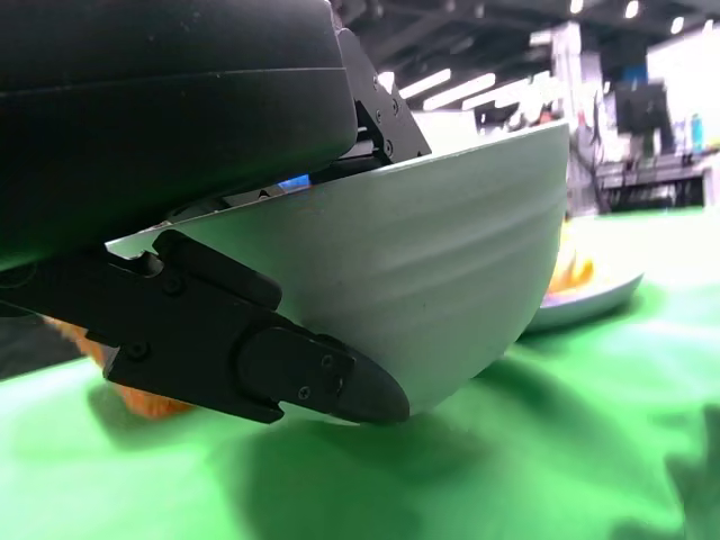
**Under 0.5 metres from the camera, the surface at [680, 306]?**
Yes

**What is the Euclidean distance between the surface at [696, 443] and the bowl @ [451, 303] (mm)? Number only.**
112

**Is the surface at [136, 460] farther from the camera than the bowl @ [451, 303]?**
Yes

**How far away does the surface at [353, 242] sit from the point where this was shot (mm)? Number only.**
128

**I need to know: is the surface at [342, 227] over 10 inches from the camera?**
No

